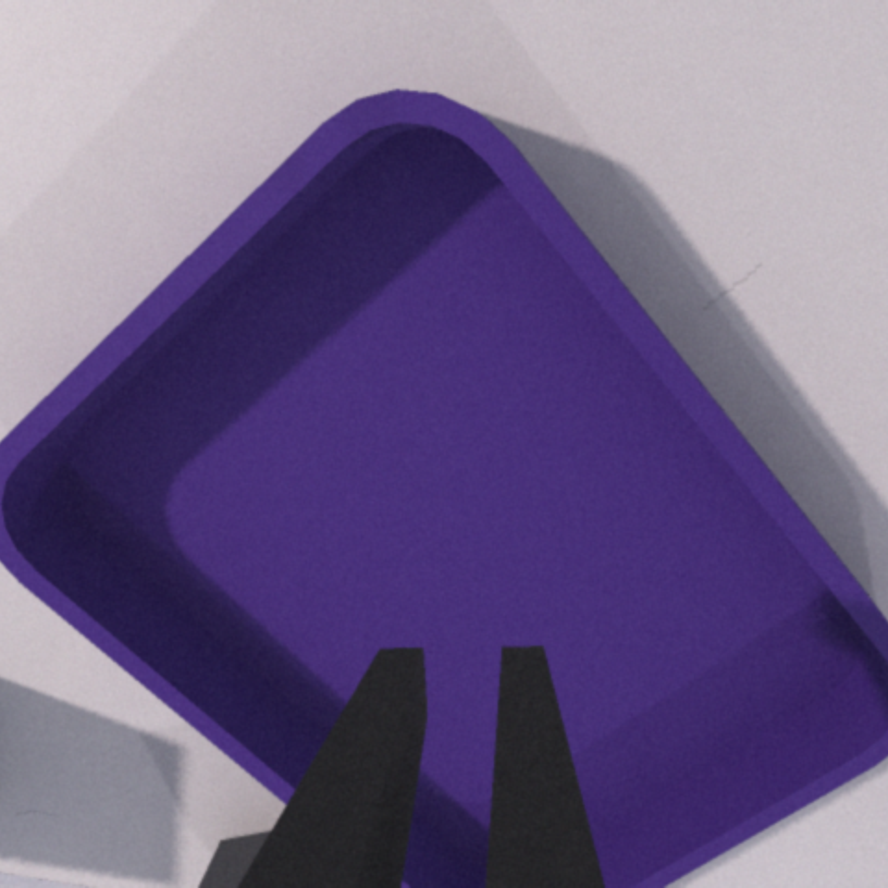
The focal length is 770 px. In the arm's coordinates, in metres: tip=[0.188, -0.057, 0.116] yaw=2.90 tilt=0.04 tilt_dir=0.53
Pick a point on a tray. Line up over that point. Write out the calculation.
Tray: pixel (446, 509)
Where the gripper would land: (496, 480)
Offset right in the picture ≈ -0.013 m
Offset up in the picture ≈ -0.007 m
Picture right, in the arm's axes = (cos(yaw), sin(yaw)) = (cos(2.90), sin(2.90)) = (-0.971, 0.239)
Picture up, in the arm's axes = (-sin(yaw), cos(yaw)) = (-0.239, -0.971)
Move = offset right × picture right + offset up × picture up = -0.013 × (-0.971, 0.239) + (-0.007) × (-0.239, -0.971) = (0.014, 0.004) m
New position = tip + move = (0.188, -0.057) + (0.014, 0.004) = (0.202, -0.053) m
Distance to move = √(0.014² + 0.004²) = 0.015 m
Lined up before moving (within 0.02 m)? 0.015 < 0.02, so yes
